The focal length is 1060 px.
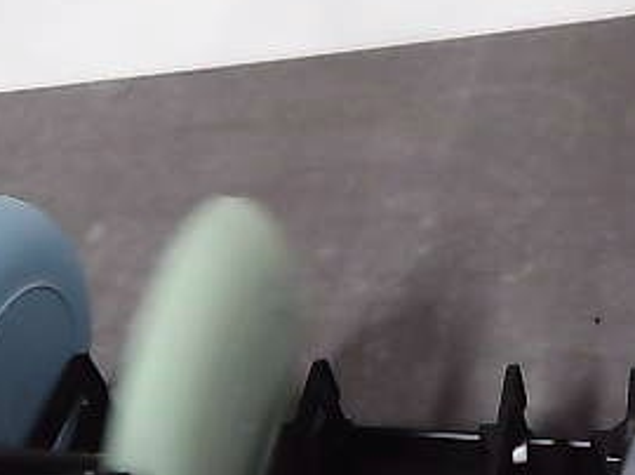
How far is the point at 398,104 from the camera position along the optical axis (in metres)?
0.79

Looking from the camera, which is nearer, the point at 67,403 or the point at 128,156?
the point at 67,403

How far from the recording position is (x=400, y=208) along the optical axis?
2.306 feet

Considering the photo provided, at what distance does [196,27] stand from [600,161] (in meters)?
0.39

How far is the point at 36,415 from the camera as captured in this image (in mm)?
548

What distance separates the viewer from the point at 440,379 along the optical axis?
0.59 m

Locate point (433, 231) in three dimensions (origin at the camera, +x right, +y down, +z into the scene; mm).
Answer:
(74, -4, 678)

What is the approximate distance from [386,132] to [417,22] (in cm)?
12.2

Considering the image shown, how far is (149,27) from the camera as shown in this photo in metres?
0.92

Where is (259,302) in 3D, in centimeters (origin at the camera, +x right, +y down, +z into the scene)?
(-2.3, 2.6, 42.7)

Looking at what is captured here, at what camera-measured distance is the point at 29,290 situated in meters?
0.52

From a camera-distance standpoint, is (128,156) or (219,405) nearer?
(219,405)

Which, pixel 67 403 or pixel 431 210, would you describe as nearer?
pixel 67 403

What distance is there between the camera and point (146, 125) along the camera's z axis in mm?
882

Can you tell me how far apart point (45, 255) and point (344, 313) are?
0.20 meters

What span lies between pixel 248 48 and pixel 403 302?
1.144ft

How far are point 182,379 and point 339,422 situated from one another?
0.17 m

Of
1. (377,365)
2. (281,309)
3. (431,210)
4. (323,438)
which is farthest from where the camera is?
(431,210)

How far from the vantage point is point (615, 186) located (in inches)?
25.81

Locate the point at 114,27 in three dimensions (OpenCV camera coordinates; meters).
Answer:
(-0.179, -0.186, 0.927)

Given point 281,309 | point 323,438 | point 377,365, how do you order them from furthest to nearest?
point 377,365
point 323,438
point 281,309

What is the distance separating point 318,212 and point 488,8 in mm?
222

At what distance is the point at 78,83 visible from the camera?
0.98 m
